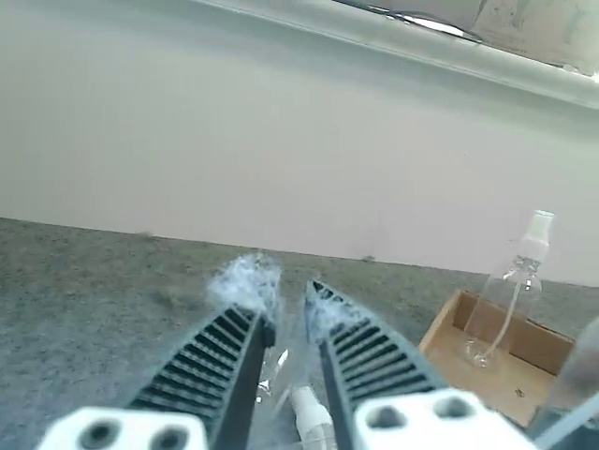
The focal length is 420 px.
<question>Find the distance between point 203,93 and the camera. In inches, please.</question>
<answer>approximately 17 in</answer>
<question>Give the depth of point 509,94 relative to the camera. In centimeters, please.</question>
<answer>approximately 48 cm</answer>
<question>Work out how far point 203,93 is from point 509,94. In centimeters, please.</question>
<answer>approximately 34 cm</answer>
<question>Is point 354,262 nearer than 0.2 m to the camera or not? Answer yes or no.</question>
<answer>no</answer>
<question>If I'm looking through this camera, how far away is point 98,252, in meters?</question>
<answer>approximately 0.42 m</answer>
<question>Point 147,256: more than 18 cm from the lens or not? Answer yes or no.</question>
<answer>yes</answer>
